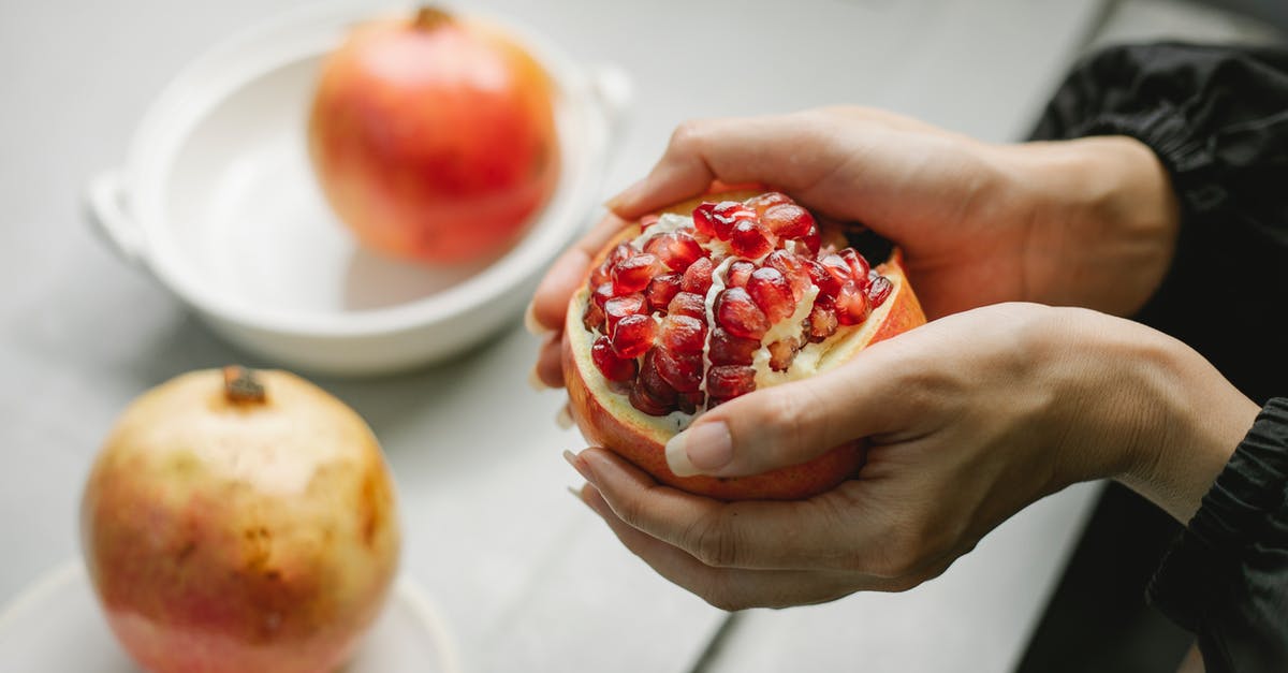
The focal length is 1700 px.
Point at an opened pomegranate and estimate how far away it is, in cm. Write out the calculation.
Location: (722, 328)
Opposite edges: (568, 385), (897, 260)
Apparent span = sqrt((897 - 568)^2 + (385 - 260)^2) = 352 px
Physical span ≈ 8.8 cm
Distance = focal length * physical span / apparent span = 1700 * 8.8 / 352 = 42.5 cm
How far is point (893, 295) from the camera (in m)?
0.431
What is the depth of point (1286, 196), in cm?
50.4
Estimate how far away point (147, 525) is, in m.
0.472
